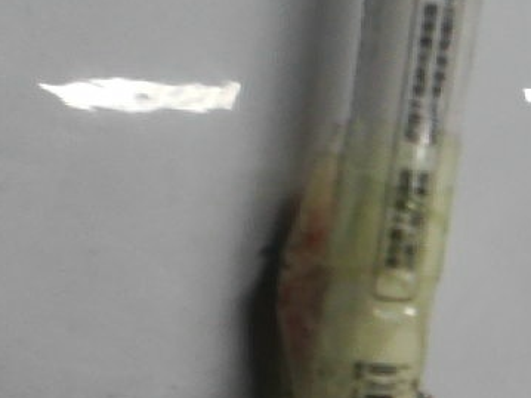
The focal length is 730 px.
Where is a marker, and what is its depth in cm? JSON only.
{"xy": [364, 255], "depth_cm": 9.1}
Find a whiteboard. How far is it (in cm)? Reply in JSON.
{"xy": [71, 259], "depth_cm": 8.6}
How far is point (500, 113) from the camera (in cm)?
11.4
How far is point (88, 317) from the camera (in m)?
0.089
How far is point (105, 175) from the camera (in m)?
0.087
